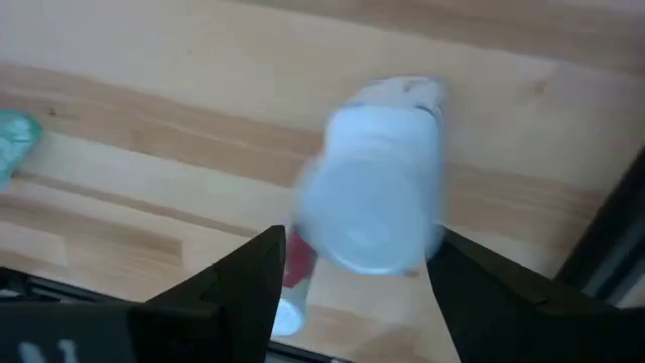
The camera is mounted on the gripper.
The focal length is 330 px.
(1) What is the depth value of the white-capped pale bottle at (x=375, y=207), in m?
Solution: around 0.090 m
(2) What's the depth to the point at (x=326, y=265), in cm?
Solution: around 21.7 cm
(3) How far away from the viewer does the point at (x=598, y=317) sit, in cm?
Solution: around 4.4 cm
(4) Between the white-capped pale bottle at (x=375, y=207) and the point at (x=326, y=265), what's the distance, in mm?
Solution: around 136 mm
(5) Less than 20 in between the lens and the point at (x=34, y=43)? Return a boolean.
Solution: true
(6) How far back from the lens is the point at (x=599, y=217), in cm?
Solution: around 16.1 cm
